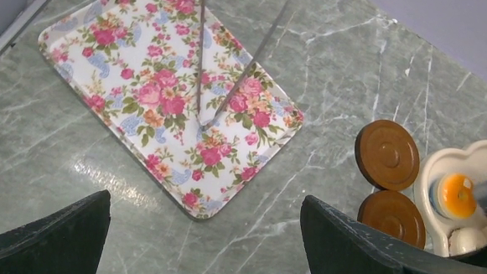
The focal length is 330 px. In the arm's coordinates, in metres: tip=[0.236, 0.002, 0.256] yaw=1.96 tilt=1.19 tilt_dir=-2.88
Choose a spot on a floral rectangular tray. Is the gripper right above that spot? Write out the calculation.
Floral rectangular tray: pixel (124, 51)
Spot straight below the gripper: (147, 235)
Gap right in the image: about -0.046 m
Gap up in the image: about 0.227 m
Image right, in the arm's axes = (cos(yaw), sin(yaw)) = (cos(1.96), sin(1.96)) = (-0.379, 0.925)
Image up, in the arm's axes = (-sin(yaw), cos(yaw)) = (-0.925, -0.379)
Move = gap right * image right + gap up * image up = -0.046 * (-0.379, 0.925) + 0.227 * (-0.925, -0.379) = (-0.193, -0.129) m
Target = tip + move = (0.236, 0.002) + (-0.193, -0.129) = (0.043, -0.127) m
Length of the move = sqrt((-0.193)^2 + (-0.129)^2) = 0.232 m
Lined up (within 0.02 m)? 0.232 >= 0.02, so no
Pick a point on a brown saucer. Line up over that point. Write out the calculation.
Brown saucer: pixel (387, 156)
Spot straight below the gripper: (147, 235)
Gap right in the image: about 0.343 m
Gap up in the image: about 0.125 m
Image right, in the arm's axes = (cos(yaw), sin(yaw)) = (cos(1.96), sin(1.96)) = (-0.379, 0.925)
Image up, in the arm's axes = (-sin(yaw), cos(yaw)) = (-0.925, -0.379)
Move = gap right * image right + gap up * image up = 0.343 * (-0.379, 0.925) + 0.125 * (-0.925, -0.379) = (-0.246, 0.270) m
Target = tip + move = (0.236, 0.002) + (-0.246, 0.270) = (-0.010, 0.272) m
Length of the move = sqrt((-0.246)^2 + 0.270^2) = 0.365 m
Already lined up (within 0.02 m)? 0.365 >= 0.02, so no
